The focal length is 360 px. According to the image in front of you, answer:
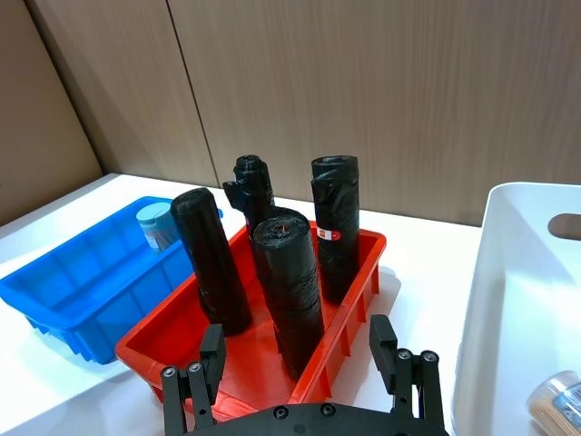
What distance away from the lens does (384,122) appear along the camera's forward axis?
478 millimetres

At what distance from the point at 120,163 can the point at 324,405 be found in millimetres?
892

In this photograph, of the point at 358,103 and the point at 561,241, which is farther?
the point at 358,103

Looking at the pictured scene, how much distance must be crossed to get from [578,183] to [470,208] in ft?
0.387

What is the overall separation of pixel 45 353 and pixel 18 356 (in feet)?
0.111

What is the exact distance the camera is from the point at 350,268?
1.241ft

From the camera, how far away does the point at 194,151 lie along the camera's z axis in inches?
27.78

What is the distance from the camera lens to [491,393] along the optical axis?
0.972ft

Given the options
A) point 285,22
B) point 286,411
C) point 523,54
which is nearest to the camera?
point 286,411

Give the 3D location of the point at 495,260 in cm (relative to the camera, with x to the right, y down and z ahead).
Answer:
(21.6, 4.3, 37.1)

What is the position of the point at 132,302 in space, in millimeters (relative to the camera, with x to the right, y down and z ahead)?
(-172, 92, 393)

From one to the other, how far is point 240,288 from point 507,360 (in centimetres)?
26.0

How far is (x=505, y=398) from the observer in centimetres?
29.2

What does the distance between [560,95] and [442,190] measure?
166mm

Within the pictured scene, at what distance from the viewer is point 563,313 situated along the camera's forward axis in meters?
0.342

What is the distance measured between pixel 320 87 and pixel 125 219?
0.352 m

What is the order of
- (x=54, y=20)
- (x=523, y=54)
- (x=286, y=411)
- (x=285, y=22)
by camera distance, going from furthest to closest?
(x=54, y=20) → (x=285, y=22) → (x=523, y=54) → (x=286, y=411)

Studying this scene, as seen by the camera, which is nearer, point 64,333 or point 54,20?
point 64,333

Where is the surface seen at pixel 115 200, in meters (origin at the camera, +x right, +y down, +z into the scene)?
(-0.374, -0.040, 0.768)

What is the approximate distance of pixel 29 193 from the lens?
0.779 m

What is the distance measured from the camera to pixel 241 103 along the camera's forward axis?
0.587 m

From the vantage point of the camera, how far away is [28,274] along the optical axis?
0.445 m

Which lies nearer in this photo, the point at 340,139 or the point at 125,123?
the point at 340,139
